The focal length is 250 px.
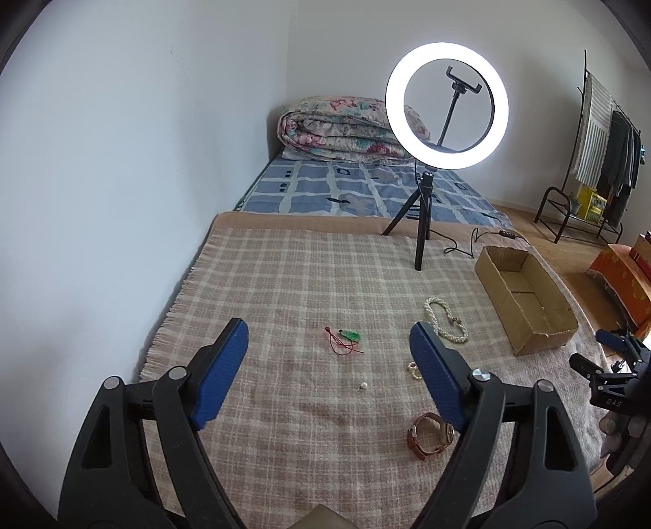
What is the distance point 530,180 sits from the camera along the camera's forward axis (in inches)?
62.50

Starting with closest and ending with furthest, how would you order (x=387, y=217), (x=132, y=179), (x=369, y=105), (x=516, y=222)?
(x=132, y=179), (x=387, y=217), (x=369, y=105), (x=516, y=222)

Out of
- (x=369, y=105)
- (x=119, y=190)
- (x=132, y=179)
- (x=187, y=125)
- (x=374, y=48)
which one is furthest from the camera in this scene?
(x=374, y=48)

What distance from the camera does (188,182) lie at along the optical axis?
44.1cm

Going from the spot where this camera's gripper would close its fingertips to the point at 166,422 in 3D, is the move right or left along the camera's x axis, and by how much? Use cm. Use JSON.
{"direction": "left", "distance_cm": 4.4}

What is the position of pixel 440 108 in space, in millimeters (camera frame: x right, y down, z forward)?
(774, -1013, 1365)

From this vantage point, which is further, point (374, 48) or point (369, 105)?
point (374, 48)

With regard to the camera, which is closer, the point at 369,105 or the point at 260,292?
the point at 260,292

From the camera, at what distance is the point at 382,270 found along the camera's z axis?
1.636 feet

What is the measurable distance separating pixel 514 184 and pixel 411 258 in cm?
189.8

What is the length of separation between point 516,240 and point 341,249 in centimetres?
59.6

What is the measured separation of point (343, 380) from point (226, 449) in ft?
0.593

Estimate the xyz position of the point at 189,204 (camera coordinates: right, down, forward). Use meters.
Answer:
(-0.284, -0.109, 0.458)

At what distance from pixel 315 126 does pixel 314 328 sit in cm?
97.9

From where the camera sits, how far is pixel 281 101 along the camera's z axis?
1.232 m

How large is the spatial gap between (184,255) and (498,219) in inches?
39.93

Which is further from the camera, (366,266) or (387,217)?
(387,217)

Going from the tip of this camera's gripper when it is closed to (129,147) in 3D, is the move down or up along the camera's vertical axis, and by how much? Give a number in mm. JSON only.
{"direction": "up", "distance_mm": 188}

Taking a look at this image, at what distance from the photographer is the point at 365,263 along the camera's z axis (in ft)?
1.685

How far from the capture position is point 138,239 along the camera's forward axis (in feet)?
0.985

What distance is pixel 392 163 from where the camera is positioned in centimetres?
117.5

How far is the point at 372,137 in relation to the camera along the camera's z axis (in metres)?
1.095

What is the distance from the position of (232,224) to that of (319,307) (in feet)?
1.081

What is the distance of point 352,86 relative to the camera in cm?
132.1

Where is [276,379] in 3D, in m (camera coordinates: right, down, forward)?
(-0.066, 0.162, 0.301)

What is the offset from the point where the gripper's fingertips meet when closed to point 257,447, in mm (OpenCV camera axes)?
(-80, 188, 91)

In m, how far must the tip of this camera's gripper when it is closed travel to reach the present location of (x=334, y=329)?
0.258
